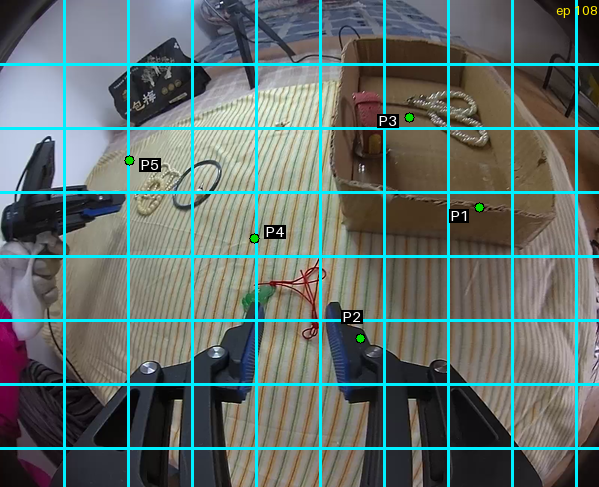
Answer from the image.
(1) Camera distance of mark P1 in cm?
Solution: Its depth is about 9.4 centimeters.
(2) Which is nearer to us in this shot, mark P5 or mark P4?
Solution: It looks like mark P4 is nearer.
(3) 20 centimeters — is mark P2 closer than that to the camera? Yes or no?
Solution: yes
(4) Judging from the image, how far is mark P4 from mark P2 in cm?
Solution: approx 13.6 centimeters
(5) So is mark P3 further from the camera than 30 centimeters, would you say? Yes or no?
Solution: no
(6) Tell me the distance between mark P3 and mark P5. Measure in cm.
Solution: It comes to 47.6 centimeters.
